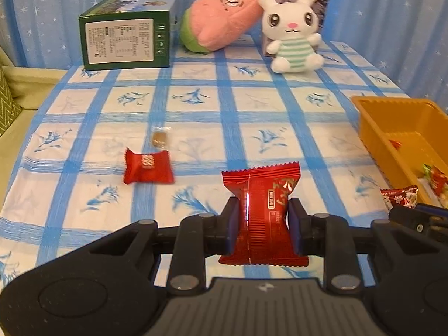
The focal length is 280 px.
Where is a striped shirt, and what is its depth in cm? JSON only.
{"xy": [296, 50], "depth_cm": 57.5}
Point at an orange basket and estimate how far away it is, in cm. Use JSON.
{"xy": [429, 137], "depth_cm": 48.5}
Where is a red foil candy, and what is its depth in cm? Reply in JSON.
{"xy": [263, 190], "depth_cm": 15.4}
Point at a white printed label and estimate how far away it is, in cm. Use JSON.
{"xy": [120, 40], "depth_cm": 49.3}
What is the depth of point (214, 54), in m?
0.649
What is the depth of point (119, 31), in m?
0.482
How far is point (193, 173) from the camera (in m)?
0.353
